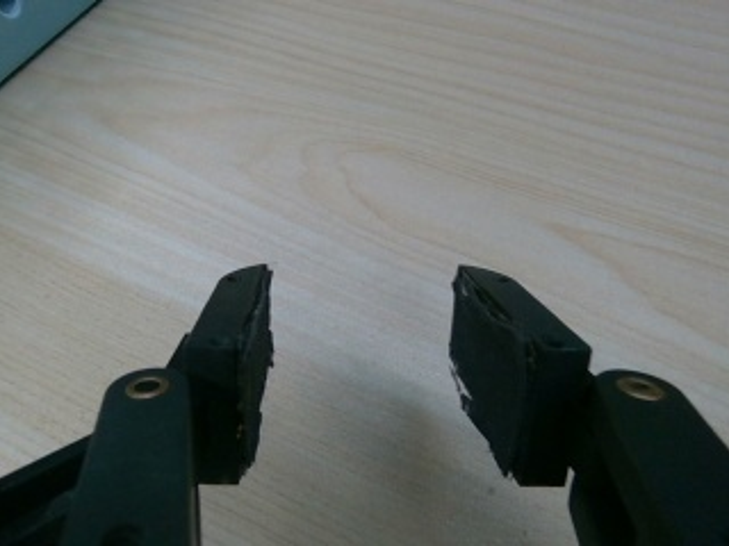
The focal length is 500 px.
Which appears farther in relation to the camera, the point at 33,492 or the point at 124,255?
the point at 124,255

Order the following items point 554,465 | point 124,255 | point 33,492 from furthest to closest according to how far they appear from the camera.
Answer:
point 124,255 > point 554,465 > point 33,492

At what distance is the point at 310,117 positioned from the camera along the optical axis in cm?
17.6

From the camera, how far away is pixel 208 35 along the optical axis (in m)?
0.197

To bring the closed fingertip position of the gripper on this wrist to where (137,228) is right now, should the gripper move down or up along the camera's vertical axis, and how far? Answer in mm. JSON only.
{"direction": "up", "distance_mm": 20}

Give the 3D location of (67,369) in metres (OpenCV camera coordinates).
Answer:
(-0.079, 0.026, 0.124)

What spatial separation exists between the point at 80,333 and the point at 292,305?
0.194 feet

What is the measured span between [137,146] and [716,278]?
0.185 meters

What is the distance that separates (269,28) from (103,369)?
5.95 inches

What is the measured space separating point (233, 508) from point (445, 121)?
0.140 m

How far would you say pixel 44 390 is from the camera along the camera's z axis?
121 mm

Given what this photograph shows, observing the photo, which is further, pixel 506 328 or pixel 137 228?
pixel 137 228

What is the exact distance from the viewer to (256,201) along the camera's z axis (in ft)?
0.512

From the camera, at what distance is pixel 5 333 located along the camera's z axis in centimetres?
12.8

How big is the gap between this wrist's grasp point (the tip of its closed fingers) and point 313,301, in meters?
0.030

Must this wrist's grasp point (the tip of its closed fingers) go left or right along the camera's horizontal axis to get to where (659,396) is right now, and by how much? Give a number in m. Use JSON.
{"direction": "right", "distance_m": 0.041}

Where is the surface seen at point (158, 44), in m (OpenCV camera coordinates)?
(-0.084, -0.093, 0.193)

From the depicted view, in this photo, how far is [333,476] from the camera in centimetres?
11.7

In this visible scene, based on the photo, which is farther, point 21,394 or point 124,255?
point 124,255

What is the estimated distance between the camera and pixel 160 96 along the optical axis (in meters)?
0.178

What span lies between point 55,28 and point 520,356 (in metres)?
0.217

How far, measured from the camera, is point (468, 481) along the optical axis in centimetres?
11.8

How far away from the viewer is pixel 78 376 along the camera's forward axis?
0.124m

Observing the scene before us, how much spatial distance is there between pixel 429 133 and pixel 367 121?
0.072 feet

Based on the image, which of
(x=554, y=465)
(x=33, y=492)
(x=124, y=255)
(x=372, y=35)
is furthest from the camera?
(x=372, y=35)

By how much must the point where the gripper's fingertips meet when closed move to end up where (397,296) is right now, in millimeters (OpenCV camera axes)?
(11, 0, 29)

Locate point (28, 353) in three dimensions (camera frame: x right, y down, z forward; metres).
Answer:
(-0.091, 0.022, 0.125)
